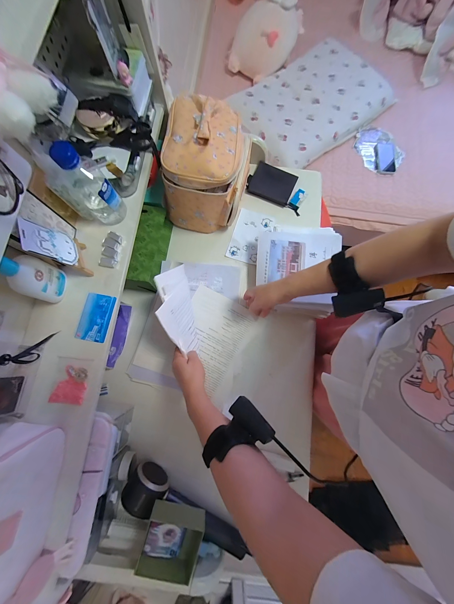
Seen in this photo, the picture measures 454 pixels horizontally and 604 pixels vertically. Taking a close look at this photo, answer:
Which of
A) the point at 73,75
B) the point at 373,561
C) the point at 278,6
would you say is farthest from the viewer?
the point at 278,6

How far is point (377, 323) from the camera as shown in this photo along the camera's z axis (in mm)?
381

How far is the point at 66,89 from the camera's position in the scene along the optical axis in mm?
344

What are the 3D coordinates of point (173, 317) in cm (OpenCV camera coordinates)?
(-10.5, 3.1, 43.1)

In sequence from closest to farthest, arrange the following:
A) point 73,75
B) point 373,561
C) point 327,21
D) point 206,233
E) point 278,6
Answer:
1. point 373,561
2. point 73,75
3. point 206,233
4. point 278,6
5. point 327,21

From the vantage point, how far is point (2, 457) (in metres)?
0.265

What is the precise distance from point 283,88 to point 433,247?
3.378 feet

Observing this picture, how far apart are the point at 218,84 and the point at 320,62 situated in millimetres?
486

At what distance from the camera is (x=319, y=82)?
912mm

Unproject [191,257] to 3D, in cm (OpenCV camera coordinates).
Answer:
(-9.1, -11.6, 57.1)

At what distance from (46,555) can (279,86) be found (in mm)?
1473

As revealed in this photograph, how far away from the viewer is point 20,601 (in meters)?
0.283

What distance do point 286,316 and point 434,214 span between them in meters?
0.862

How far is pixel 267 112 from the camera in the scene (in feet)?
2.896

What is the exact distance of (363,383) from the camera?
0.347 m

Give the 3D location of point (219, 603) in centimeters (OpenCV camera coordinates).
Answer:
(-3.0, 117.8, 86.0)

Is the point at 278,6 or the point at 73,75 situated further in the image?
the point at 278,6

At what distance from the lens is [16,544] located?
28.5 cm

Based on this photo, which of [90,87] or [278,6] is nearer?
[90,87]

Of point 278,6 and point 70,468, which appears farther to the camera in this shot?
point 278,6

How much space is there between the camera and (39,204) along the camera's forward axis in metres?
0.345

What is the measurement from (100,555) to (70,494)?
0.548ft

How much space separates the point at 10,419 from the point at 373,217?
1240 millimetres
